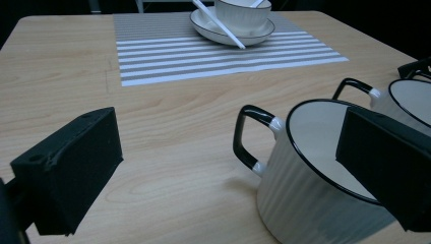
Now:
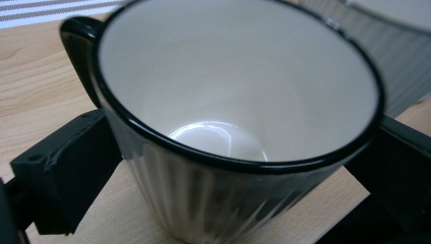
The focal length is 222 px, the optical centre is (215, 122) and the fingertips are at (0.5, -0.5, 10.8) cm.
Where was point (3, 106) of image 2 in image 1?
[160, 139]
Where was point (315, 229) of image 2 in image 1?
out of view
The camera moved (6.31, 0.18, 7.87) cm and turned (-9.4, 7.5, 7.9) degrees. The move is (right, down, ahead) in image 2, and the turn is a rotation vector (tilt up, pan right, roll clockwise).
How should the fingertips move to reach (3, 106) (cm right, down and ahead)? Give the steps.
Match in image 1: (160, 139)
Lens distortion: small
With the camera's turn undone = (160, 139) rotated by (9.4, -7.5, -7.9) degrees = (129, 112)
Shift in x = 129 − 3 = 126 px
Pixels from centre = 129 − 215 = -86 px
Depth = (focal length × move right − pixels from centre × move ahead) / shift = (222 × 6.31 − (-86) × 7.87) / 126 = (1400.82 − (-676.82)) / 126 = 2077.64 / 126 = 16.5 cm
Right of the camera ≈ -16.0 cm
Down from the camera ≈ -1.2 cm
Offset = (right, down, depth) − fingertips = (-16.0, -1.2, 16.5) − (0.5, -0.5, 10.8) = (-16.5, -0.7, 5.7) cm
Would the fingertips close on that exact spot? no
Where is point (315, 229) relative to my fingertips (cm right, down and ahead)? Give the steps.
Match in image 1: out of view, so can't triangulate
Depth ≈ 13.5 cm
Right of the camera ≈ 6.2 cm
Down from the camera ≈ 6.6 cm
Offset = (right, down, depth) − fingertips = (6.2, 6.6, 13.5) − (0.5, -0.5, 10.8) = (5.7, 7.1, 2.7) cm
Would the fingertips close on that exact spot? no
